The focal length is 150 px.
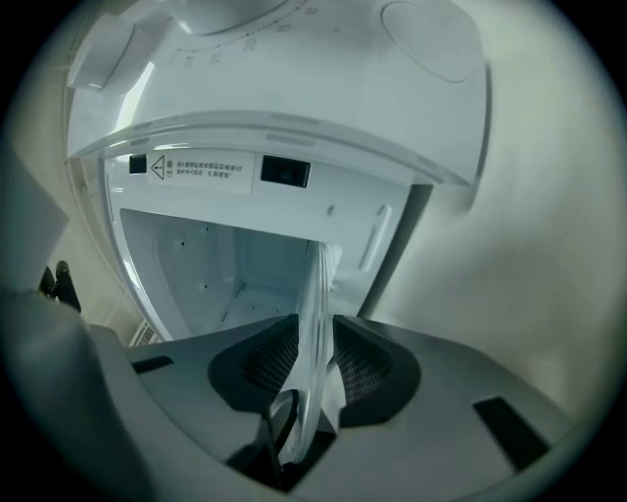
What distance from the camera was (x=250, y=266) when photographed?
1.174 feet

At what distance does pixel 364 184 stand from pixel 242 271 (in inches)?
14.91

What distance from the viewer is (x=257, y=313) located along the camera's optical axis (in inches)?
13.52

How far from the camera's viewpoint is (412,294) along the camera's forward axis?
0.083 meters

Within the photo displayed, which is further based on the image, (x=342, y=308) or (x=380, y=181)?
(x=342, y=308)

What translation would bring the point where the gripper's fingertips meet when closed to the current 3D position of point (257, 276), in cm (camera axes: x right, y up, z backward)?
(-15.0, -2.4, -26.7)

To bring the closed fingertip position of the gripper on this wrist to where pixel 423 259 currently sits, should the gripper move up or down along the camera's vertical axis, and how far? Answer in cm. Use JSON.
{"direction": "up", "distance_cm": 4.6}

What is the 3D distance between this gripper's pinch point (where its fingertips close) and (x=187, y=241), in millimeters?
212

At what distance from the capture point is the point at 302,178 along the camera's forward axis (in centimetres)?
6.4

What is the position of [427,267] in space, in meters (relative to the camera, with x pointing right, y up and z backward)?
(0.066, -0.012, -0.076)

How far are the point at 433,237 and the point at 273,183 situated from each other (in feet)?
0.303

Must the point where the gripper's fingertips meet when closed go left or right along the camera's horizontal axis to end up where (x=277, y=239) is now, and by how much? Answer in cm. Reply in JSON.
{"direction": "left", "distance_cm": 8.2}

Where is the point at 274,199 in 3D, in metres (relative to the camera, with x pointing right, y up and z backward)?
(-0.020, 0.023, -0.068)

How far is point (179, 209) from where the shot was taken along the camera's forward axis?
2.61 inches

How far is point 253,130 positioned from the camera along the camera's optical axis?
0.040 meters

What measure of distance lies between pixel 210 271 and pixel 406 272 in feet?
1.058

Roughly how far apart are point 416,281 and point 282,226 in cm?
8.8

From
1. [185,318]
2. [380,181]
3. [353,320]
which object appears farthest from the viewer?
[185,318]

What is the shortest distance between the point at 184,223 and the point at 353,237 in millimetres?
228

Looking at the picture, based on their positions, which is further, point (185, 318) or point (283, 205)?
point (185, 318)

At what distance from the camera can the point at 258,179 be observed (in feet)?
0.208

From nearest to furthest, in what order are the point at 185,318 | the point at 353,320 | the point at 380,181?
1. the point at 380,181
2. the point at 353,320
3. the point at 185,318

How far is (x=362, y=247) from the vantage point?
82 mm

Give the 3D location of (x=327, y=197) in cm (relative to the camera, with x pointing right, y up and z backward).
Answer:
(0.5, 2.4, -6.9)

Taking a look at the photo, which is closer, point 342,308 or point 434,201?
point 434,201

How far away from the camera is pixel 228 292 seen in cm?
32.8
